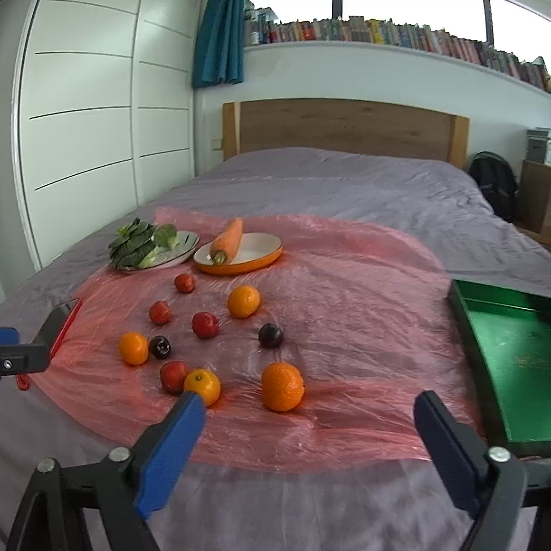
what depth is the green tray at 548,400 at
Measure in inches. about 9.7 in
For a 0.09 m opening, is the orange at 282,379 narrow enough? yes
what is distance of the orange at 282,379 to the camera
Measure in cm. about 25.6 cm
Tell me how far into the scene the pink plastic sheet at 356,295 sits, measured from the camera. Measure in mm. about 400 mm
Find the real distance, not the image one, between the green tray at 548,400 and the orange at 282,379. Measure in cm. about 30.8 cm
